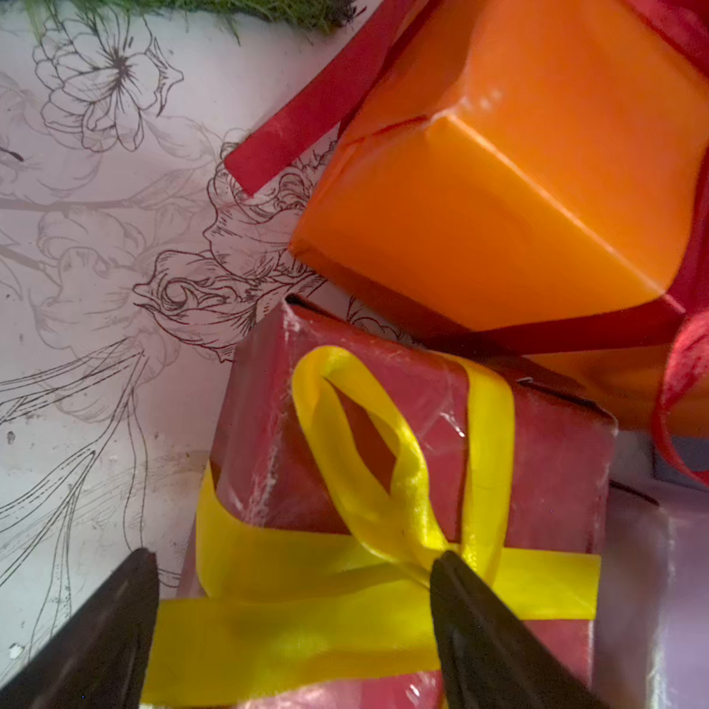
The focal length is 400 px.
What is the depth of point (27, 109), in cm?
15.6
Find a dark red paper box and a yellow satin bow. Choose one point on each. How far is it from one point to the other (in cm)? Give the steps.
Dark red paper box: pixel (271, 485), depth: about 9.8 cm
Yellow satin bow: pixel (314, 609), depth: about 9.5 cm
Offset across the image: about 2.9 cm
Depth offset = 9.8 - 9.5 = 0.3 cm
Distance = sqrt(offset across the image^2 + depth offset^2) = sqrt(2.9^2 + 0.3^2) = 2.9 cm
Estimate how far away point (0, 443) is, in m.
0.147
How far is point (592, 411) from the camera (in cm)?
14.2
